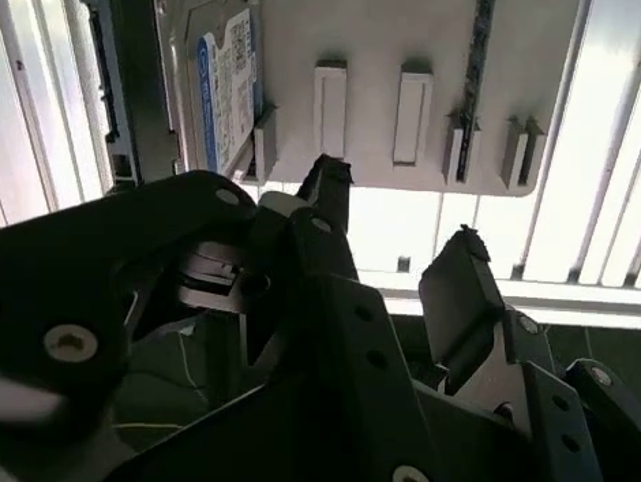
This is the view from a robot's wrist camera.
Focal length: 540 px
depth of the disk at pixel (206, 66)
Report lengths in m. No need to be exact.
0.20 meters
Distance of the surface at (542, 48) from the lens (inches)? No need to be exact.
11 inches
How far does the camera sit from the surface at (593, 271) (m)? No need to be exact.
0.36 meters
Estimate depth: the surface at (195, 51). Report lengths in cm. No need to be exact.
19 centimeters
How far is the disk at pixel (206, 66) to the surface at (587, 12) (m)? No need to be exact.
0.21 meters
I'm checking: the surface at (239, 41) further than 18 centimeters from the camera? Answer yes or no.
yes
